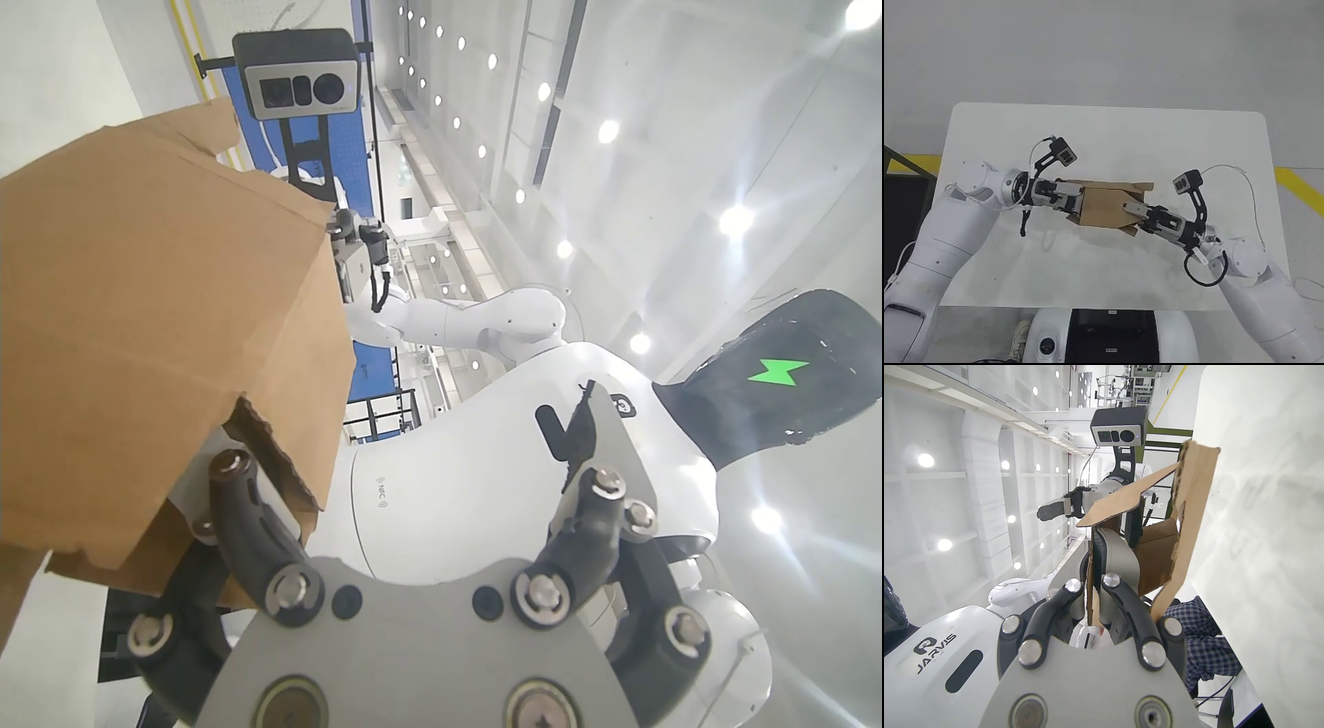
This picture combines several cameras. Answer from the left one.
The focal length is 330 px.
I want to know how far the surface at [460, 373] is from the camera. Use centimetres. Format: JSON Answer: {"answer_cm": 559.4}
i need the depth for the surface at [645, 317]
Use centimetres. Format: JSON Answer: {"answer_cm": 419.6}
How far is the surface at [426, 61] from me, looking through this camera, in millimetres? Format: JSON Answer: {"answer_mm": 6184}
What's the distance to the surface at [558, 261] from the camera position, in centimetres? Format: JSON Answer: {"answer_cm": 515.4}
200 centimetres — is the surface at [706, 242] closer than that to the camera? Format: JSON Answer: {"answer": false}
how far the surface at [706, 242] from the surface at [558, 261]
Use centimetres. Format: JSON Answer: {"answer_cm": 199.6}
